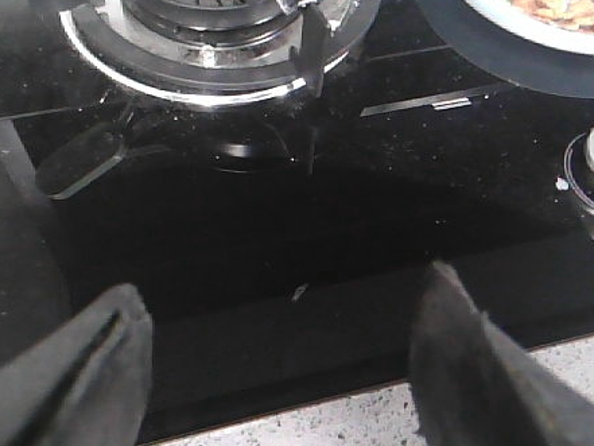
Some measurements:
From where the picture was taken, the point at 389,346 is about 28.0 cm away.
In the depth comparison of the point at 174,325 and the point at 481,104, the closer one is the point at 174,325.
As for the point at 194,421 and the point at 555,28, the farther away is the point at 555,28.
